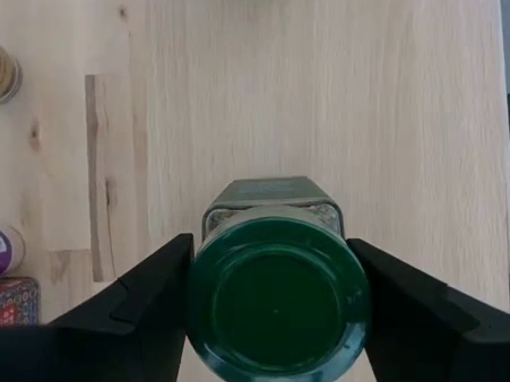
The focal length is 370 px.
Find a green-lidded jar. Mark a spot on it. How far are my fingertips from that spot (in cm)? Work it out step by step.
Where the fingertips would meet: pixel (271, 254), depth ≈ 10.9 cm
Green-lidded jar: pixel (278, 298), depth ≈ 8.2 cm
Forward = object depth - fingertip depth = 8.2 - 10.9 = -2.7 cm
Right of the fingertips ≈ -0.1 cm
Down from the fingertips ≈ 0.6 cm
Straight-line distance = √(forward² + right² + down²) = √((-2.7)² + (-0.1)² + 0.6²) = 2.8 cm
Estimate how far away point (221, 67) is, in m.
0.201
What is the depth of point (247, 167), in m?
0.200
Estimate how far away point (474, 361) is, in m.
0.055
